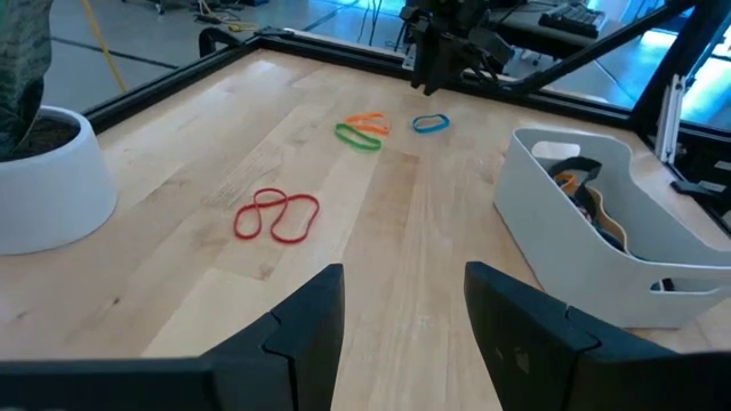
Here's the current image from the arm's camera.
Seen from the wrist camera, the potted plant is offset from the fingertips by 226 mm to the left.
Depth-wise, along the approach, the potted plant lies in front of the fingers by 146 mm.
